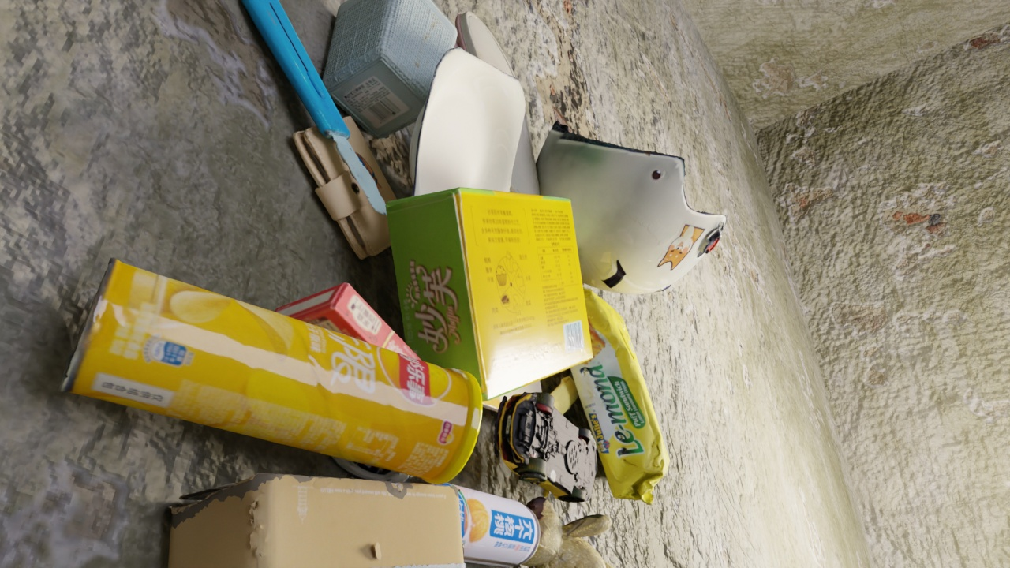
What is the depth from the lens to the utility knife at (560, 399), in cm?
69.7
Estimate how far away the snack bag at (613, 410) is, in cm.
81.4
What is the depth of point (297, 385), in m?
0.37
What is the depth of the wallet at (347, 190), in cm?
60.6
